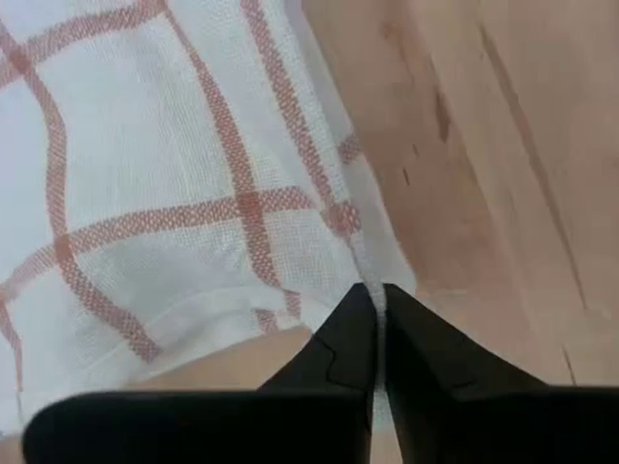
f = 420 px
**Question:** Compared with the point at (401, 437), is the point at (274, 40) closer to the camera? True or false?
**Answer:** false

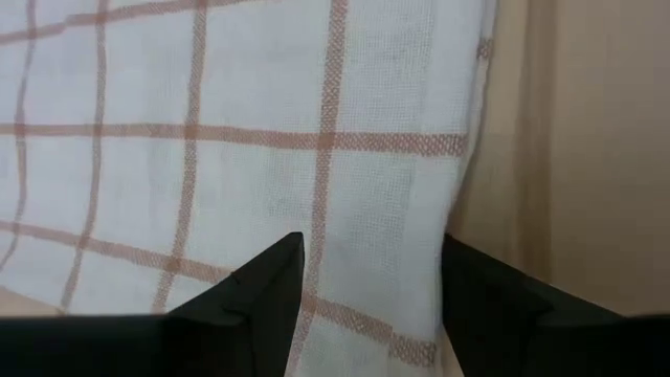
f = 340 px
**Question:** Compared with the point at (409, 359), is the point at (120, 207) closer to the camera? True or false?
**Answer:** false

